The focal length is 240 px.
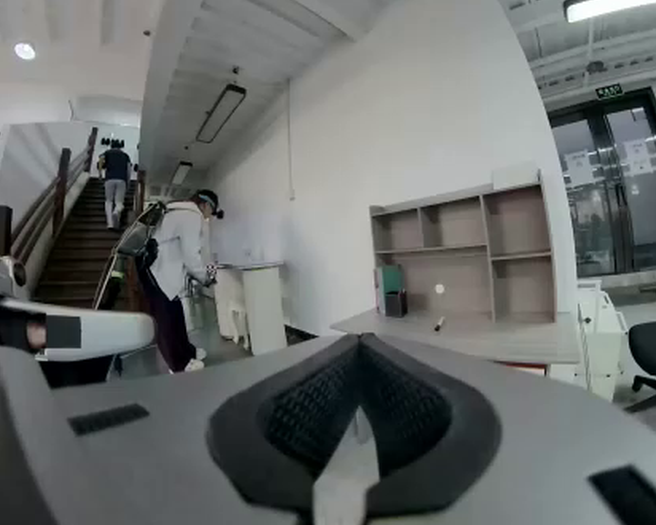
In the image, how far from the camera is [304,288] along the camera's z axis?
2159 mm

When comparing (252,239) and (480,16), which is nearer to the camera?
(480,16)

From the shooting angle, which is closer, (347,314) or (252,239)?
(347,314)

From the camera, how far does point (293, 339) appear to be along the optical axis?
2.306 m

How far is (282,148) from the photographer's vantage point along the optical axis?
7.491ft

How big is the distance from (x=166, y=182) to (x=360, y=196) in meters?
4.788

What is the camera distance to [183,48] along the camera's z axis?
1.501 meters

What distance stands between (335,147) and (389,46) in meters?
0.829

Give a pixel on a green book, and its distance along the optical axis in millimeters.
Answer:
[392, 287], 1316 millimeters

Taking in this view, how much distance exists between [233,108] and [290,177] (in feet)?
3.040

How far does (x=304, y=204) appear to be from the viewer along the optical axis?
2044mm

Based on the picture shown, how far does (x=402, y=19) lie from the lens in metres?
1.071

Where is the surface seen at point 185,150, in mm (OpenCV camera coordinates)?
(-2471, -1797, 3551)

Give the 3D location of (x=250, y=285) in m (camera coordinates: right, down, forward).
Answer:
(-0.599, 0.186, 1.877)

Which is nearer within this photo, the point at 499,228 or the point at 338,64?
the point at 499,228

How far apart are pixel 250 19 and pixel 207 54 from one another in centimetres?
58.8

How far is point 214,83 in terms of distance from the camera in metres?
2.058

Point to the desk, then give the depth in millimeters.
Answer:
[481,331], 834 millimeters

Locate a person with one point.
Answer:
(179, 277)

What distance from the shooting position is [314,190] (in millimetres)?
1920
